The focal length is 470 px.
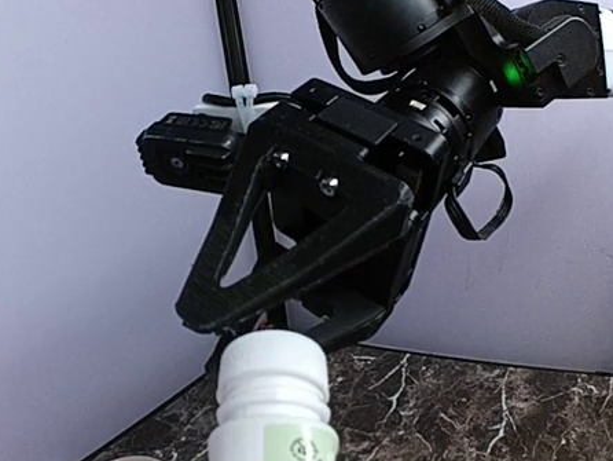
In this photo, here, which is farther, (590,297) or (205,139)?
(590,297)

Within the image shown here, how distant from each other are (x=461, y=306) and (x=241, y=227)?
698mm

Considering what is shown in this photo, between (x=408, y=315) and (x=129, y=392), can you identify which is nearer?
(x=129, y=392)

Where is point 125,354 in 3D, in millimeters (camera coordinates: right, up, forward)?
(-277, -192, 675)

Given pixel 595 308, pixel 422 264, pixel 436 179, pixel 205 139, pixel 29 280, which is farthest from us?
pixel 422 264

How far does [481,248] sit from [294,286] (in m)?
0.65

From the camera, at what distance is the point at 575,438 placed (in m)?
0.50

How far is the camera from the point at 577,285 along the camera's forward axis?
0.66 meters

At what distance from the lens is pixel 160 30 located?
71.9 cm

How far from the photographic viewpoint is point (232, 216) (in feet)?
0.52

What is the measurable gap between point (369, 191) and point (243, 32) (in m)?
0.80

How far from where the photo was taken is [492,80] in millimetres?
232

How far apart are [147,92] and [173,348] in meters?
0.43

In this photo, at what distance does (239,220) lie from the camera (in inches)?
6.23

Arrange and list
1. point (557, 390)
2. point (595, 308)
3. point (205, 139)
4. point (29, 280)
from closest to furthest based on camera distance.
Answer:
point (205, 139)
point (29, 280)
point (557, 390)
point (595, 308)

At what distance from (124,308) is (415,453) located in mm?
467

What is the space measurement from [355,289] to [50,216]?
1.682ft

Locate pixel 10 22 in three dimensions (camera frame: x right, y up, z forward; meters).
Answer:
(-0.383, 0.276, 0.492)

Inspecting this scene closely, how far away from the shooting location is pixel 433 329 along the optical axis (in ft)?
2.69

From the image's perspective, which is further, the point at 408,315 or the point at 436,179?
the point at 408,315

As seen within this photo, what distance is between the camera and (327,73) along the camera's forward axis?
0.80 m

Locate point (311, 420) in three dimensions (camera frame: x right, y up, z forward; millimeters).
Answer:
(1, -38, 91)

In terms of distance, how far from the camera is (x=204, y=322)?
14.0 centimetres
